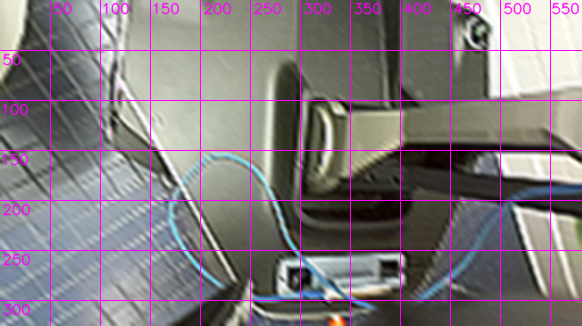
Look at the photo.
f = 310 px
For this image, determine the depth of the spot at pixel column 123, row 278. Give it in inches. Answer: roughly 25.7 inches
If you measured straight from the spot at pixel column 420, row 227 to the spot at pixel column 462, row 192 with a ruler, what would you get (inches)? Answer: roughly 12.4 inches
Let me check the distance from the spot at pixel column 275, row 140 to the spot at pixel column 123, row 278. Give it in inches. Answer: roughly 18.9 inches
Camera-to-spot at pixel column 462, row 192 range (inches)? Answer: roughly 9.8 inches
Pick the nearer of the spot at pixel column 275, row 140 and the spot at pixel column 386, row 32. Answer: the spot at pixel column 275, row 140
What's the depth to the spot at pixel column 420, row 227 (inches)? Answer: roughly 21.2 inches
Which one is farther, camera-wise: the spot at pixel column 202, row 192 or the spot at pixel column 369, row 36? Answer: the spot at pixel column 369, row 36
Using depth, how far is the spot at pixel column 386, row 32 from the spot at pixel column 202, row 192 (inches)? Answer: roughly 17.1 inches
